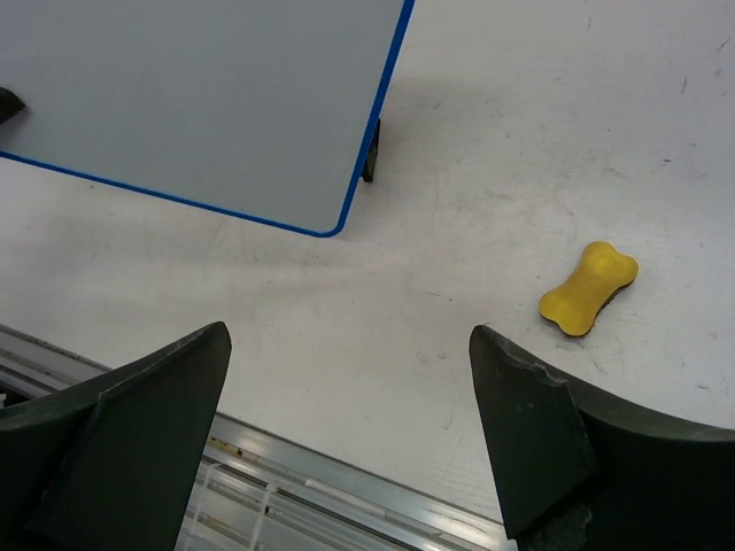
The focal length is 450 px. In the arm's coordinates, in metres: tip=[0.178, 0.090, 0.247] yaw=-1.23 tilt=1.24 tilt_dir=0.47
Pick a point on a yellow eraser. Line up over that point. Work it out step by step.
Yellow eraser: pixel (588, 289)
Spot straight below the gripper: (467, 391)
Gap right in the image ≈ 0.097 m
Gap up in the image ≈ 0.068 m
Image right, in the arm's axes = (cos(yaw), sin(yaw)) = (cos(-1.23), sin(-1.23)) = (0.334, -0.942)
Image up, in the arm's axes = (-sin(yaw), cos(yaw)) = (0.942, 0.334)
Move = gap right × image right + gap up × image up = 0.097 × (0.334, -0.942) + 0.068 × (0.942, 0.334) = (0.096, -0.069) m
Target = tip + move = (0.178, 0.090) + (0.096, -0.069) = (0.274, 0.021) m
Distance to move = √(0.096² + (-0.069)²) = 0.118 m
Lined up already (within 0.02 m)? 0.118 ≥ 0.02, so no
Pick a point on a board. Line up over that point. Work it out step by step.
Board: pixel (207, 105)
Spot straight below the gripper: (467, 391)
Gap right in the image ≈ -0.128 m
Gap up in the image ≈ 0.173 m
Image right, in the arm's axes = (cos(yaw), sin(yaw)) = (cos(-1.23), sin(-1.23)) = (0.334, -0.942)
Image up, in the arm's axes = (-sin(yaw), cos(yaw)) = (0.942, 0.334)
Move = gap right × image right + gap up × image up = -0.128 × (0.334, -0.942) + 0.173 × (0.942, 0.334) = (0.120, 0.178) m
Target = tip + move = (0.178, 0.090) + (0.120, 0.178) = (0.298, 0.268) m
Distance to move = √(0.120² + 0.178²) = 0.215 m
Lined up already (within 0.02 m)? 0.215 ≥ 0.02, so no
